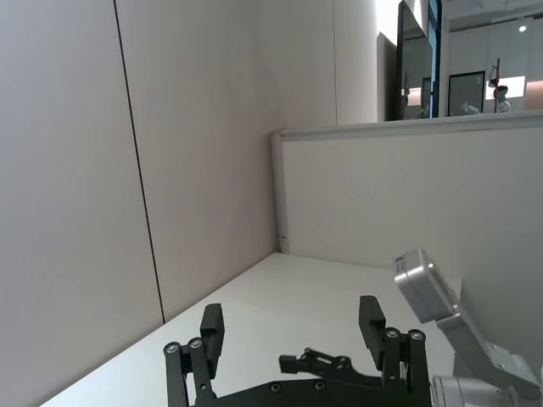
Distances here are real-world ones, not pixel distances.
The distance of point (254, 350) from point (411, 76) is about 2397 mm.
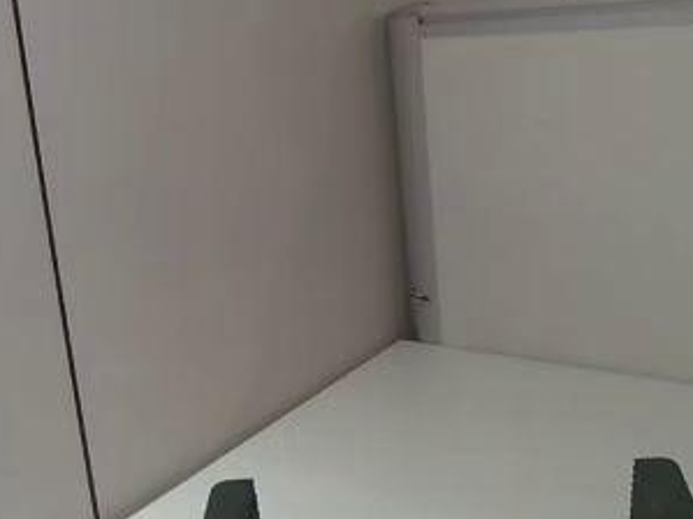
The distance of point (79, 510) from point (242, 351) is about 189 mm.
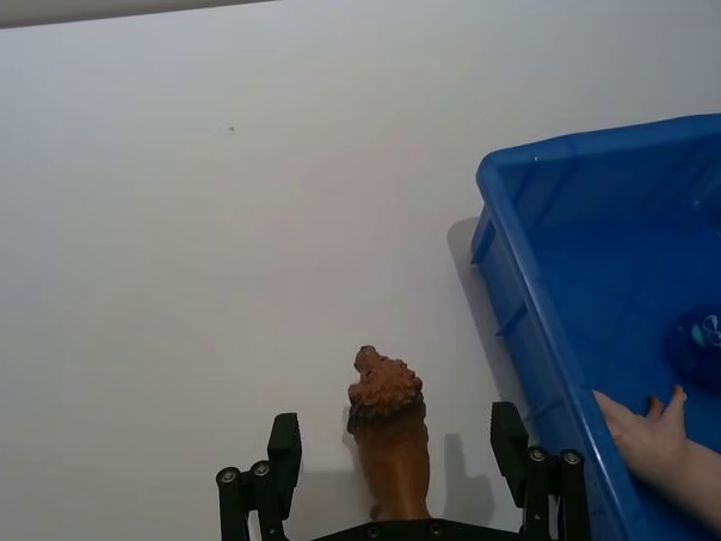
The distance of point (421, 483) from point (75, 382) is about 181 mm.
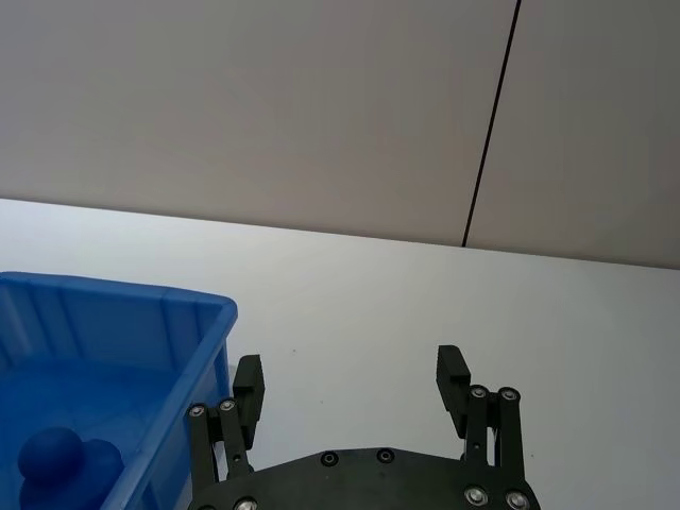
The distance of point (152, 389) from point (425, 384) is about 203 mm.
